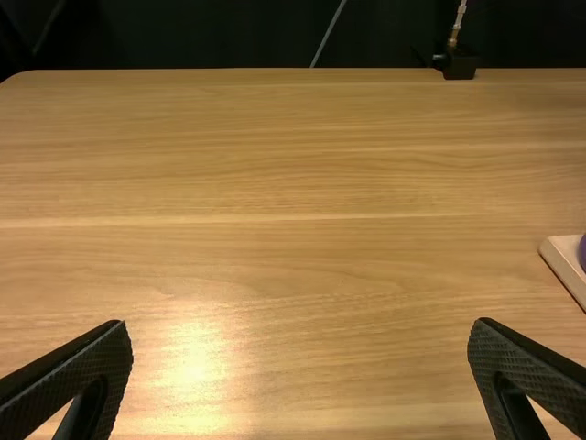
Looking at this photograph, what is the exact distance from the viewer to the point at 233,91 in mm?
505

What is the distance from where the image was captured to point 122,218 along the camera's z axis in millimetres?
309

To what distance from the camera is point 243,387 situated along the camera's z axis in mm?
205

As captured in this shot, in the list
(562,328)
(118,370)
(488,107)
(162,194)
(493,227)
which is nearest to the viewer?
(118,370)

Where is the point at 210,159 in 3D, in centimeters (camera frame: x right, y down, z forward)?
(-9.1, -6.2, 37.8)

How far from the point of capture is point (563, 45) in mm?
602

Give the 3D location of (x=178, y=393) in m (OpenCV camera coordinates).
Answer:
(-0.067, 0.100, 0.202)

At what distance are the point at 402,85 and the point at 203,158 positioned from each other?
322mm

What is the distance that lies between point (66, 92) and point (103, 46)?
0.108 meters

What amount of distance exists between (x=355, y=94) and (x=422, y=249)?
0.291 meters

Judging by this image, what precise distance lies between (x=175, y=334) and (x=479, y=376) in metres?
0.197

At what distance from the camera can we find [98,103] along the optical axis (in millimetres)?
472

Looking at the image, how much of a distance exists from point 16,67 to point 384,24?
1.902 feet

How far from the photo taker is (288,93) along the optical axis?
0.502 m

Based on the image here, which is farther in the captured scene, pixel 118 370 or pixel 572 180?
pixel 572 180

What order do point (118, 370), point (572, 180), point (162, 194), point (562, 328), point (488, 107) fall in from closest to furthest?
1. point (118, 370)
2. point (562, 328)
3. point (162, 194)
4. point (572, 180)
5. point (488, 107)

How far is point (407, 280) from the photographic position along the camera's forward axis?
263 millimetres

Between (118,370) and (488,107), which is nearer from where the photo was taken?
(118,370)

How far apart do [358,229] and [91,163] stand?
0.282 meters

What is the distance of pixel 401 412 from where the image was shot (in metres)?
0.196

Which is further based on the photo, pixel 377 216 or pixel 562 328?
pixel 377 216

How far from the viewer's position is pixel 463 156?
38.9 cm

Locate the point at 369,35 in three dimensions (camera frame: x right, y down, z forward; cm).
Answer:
(11.5, -28.8, 56.0)
